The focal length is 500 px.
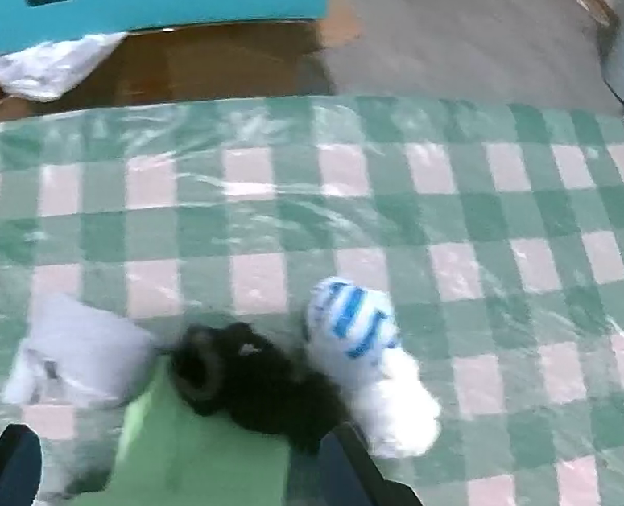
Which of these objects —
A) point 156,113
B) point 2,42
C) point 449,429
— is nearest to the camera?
point 449,429

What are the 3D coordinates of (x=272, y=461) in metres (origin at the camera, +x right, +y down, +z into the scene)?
(-0.015, 0.097, 0.218)

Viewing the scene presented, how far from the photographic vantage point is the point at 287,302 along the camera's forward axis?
273 millimetres

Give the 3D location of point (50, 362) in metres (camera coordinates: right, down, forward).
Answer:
(-0.120, 0.050, 0.203)

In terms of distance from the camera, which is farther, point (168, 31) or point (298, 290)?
point (168, 31)

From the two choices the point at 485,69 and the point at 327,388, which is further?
the point at 485,69

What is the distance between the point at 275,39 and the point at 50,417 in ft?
1.49

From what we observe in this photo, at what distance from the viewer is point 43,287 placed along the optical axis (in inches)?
9.91

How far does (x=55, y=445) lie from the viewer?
0.21 meters

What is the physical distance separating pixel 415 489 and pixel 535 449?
0.254 feet

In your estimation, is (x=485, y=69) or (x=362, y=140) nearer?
(x=362, y=140)

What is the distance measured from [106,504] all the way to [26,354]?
0.321 ft

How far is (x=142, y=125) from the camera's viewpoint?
297 mm

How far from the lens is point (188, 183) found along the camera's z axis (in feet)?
0.96

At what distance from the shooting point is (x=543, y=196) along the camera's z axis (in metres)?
0.32

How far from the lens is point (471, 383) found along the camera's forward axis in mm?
264

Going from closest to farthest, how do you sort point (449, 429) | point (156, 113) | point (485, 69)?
point (449, 429), point (156, 113), point (485, 69)

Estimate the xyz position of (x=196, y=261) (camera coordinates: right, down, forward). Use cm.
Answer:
(-6.5, 0.5, 27.5)

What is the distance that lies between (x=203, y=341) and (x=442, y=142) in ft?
0.69

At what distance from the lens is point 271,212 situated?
0.963ft

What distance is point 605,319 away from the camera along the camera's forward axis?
0.938ft

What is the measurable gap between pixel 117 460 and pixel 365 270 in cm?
17.1

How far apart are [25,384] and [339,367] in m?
0.16
